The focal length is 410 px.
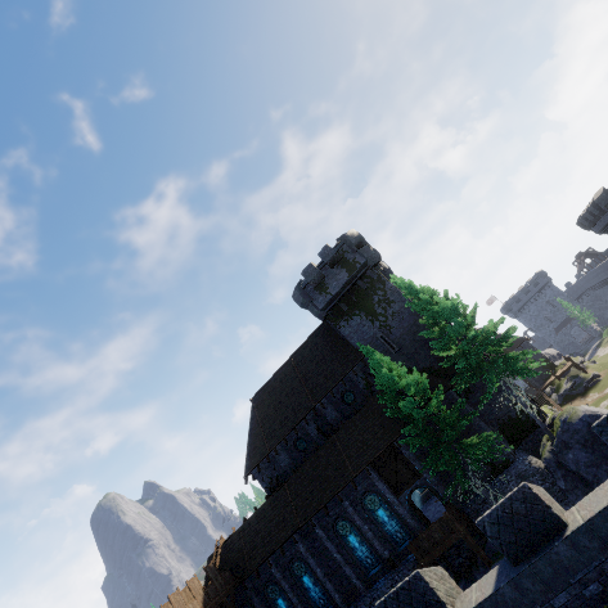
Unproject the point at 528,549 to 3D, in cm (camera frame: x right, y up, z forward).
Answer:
(440, -480, 857)

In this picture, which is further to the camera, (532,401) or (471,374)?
(532,401)

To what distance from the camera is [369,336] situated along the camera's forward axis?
113 ft

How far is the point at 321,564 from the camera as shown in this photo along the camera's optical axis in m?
31.3

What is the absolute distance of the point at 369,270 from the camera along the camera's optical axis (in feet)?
114

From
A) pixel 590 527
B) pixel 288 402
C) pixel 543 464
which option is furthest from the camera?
pixel 288 402

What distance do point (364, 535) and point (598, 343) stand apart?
2902 inches

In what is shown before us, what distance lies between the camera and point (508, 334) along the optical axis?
84.1 feet

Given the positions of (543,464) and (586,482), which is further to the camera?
(543,464)

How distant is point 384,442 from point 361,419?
2779 millimetres

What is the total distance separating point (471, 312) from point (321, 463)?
16.3 metres

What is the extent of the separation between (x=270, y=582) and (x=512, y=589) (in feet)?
97.9

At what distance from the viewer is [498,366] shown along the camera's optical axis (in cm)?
2419

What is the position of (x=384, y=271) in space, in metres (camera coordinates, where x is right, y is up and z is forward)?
(6.78, 2.80, 35.16)

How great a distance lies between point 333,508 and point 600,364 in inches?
2060

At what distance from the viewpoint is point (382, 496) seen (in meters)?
30.0

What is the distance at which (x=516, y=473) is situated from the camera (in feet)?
87.9

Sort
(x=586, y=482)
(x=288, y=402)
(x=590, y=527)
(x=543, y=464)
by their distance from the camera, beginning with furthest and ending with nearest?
(x=288, y=402) > (x=543, y=464) > (x=586, y=482) > (x=590, y=527)

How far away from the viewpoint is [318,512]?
31248 mm

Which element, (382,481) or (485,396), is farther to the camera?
(382,481)

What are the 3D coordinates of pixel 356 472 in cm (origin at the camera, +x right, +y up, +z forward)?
(374, -1208, 3048)

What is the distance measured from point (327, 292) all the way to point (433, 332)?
36.8 feet

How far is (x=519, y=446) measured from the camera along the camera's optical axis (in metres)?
29.8
